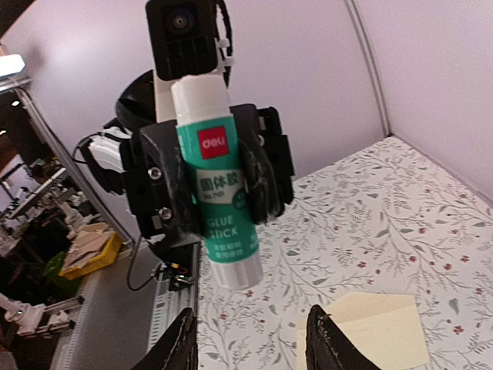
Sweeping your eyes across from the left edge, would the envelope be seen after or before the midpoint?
after
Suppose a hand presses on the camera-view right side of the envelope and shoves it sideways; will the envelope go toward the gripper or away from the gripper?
toward the gripper
